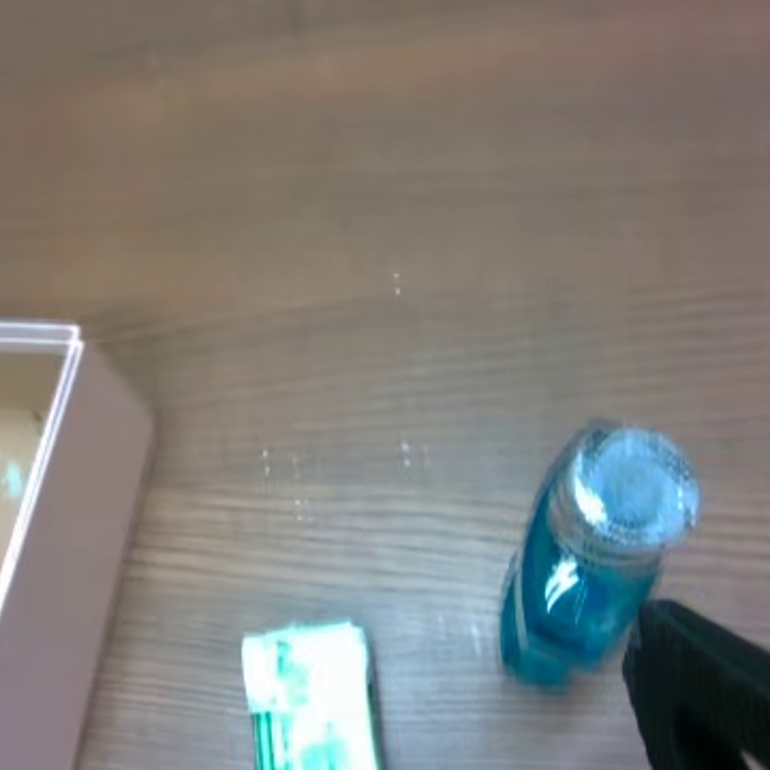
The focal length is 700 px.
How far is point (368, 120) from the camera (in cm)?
47.7
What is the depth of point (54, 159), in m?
0.53
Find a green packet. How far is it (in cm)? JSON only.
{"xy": [304, 661], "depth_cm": 30.3}
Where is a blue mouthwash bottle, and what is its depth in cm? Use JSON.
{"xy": [619, 495], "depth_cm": 17.0}
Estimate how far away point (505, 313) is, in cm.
39.0
